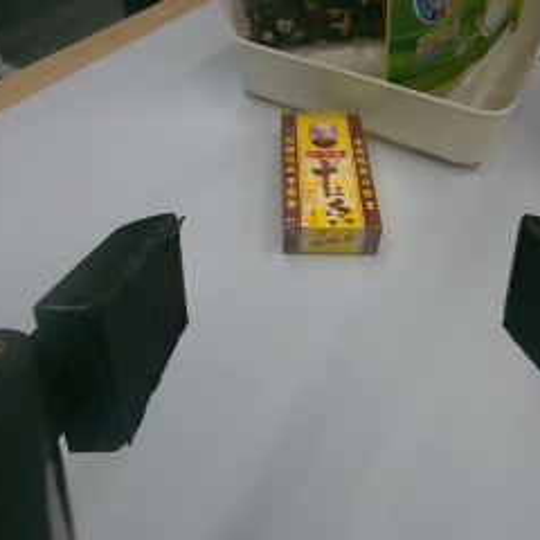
the box at pixel <329, 194> z-depth - 303 millimetres
the box at pixel <329, 194> aperture needed - 57 millimetres
